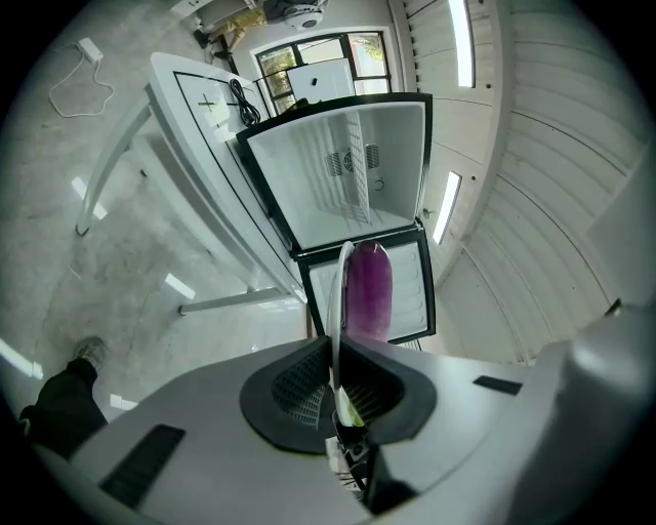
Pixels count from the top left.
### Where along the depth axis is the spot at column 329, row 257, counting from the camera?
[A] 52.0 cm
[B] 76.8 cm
[A]

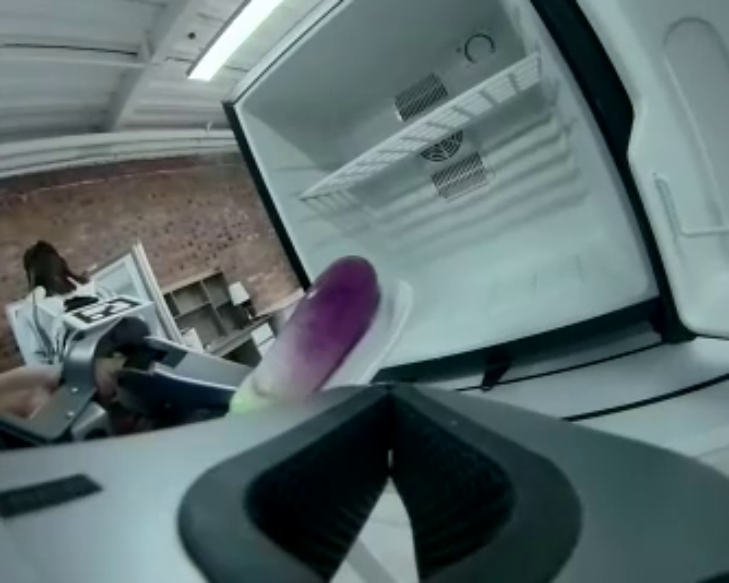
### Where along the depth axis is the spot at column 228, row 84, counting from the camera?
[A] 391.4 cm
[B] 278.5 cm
[B]

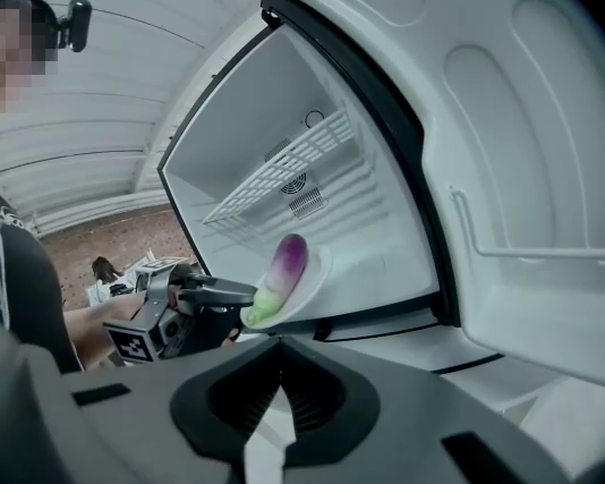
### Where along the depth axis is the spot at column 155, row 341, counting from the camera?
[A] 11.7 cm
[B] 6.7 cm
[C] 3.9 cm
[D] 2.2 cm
[A]

